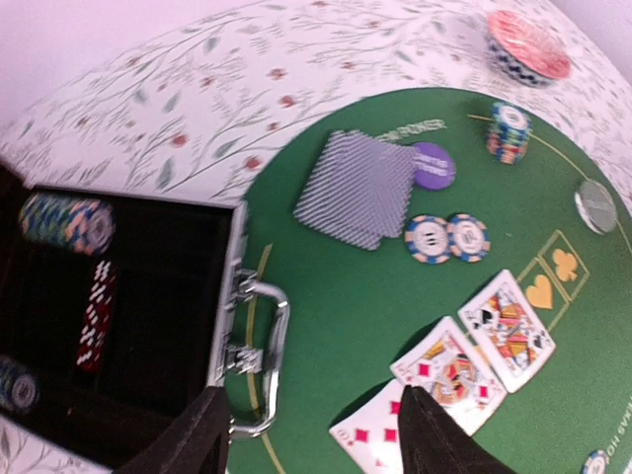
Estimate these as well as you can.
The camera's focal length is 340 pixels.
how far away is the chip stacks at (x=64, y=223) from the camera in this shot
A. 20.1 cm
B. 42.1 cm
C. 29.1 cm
A

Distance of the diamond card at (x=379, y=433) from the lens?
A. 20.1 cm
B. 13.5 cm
A

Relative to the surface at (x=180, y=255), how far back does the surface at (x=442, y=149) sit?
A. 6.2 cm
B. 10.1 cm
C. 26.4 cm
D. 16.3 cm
A

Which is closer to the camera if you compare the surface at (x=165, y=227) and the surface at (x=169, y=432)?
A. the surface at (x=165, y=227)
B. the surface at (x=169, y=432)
B

